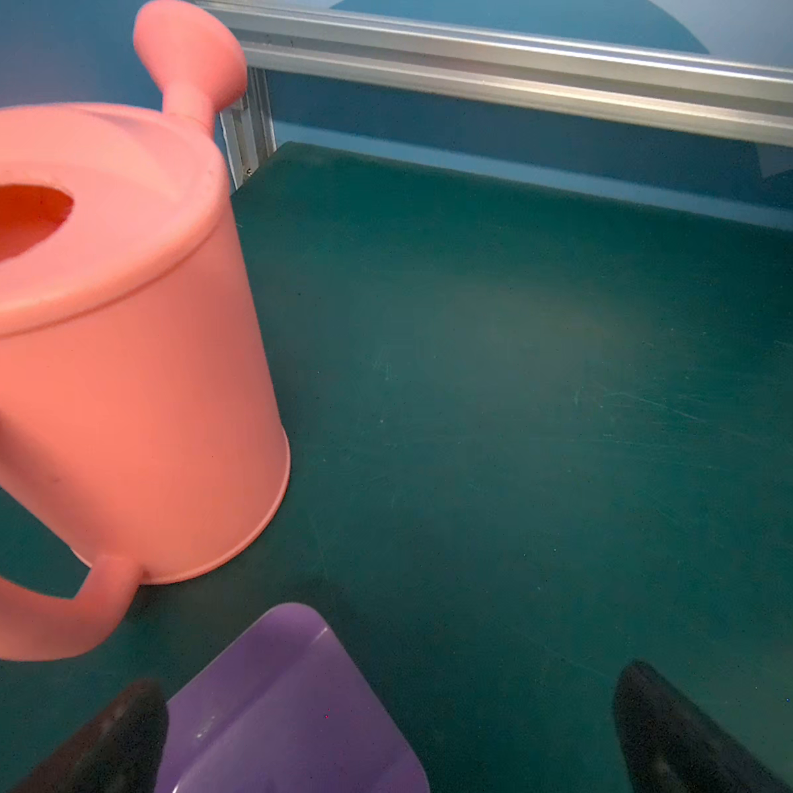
how far to strafe and how far to raise or lower to aim at the pink watering can at [121, 375]
Use cm.
Answer:
Left by 5.7 cm; up by 5.4 cm.
How far forward until the jaws are level with the purple scoop at [279, 722] in cm?
Answer:
About 1.9 cm.
Before grasping the purple scoop at [279, 722], does the gripper need to go left?
Answer:
Yes.
Along the approach direction, how far is the pink watering can at [121, 375] past the fingertips in cm?
Answer:
About 3.3 cm.
